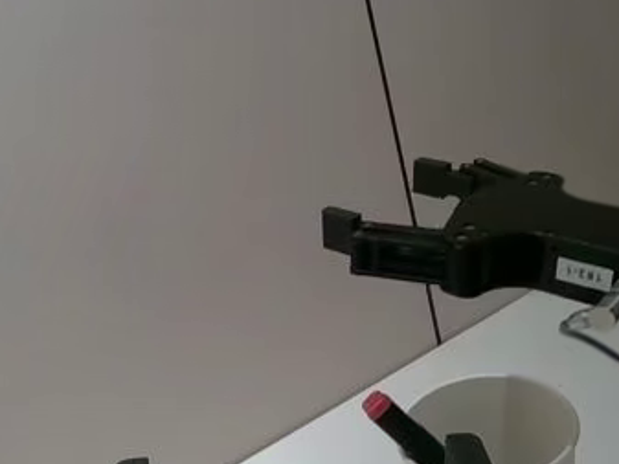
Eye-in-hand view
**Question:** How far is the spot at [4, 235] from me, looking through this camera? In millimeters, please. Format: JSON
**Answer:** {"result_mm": 459}

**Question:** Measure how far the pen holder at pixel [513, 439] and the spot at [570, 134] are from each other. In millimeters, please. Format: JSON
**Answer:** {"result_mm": 427}

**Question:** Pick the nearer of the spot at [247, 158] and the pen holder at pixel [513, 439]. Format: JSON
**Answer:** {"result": "pen holder at pixel [513, 439]"}

